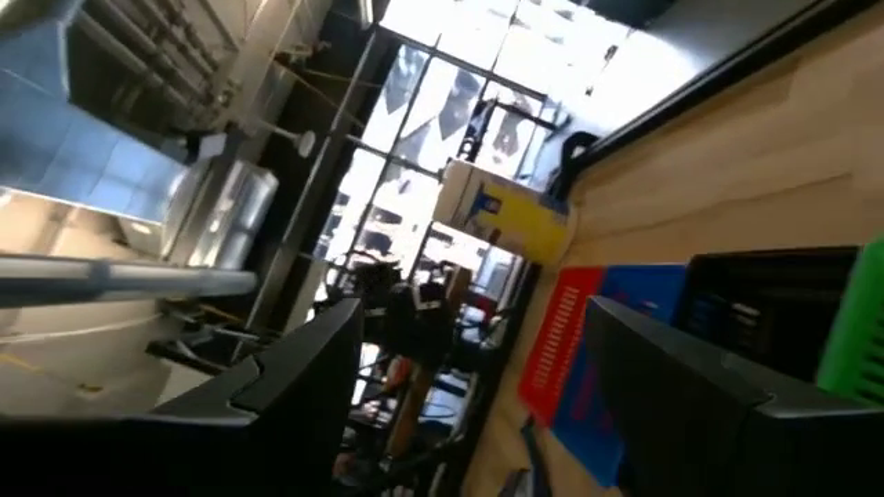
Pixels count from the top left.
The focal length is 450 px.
gap fingertips the blue basket located at [640, 285] - 292 mm
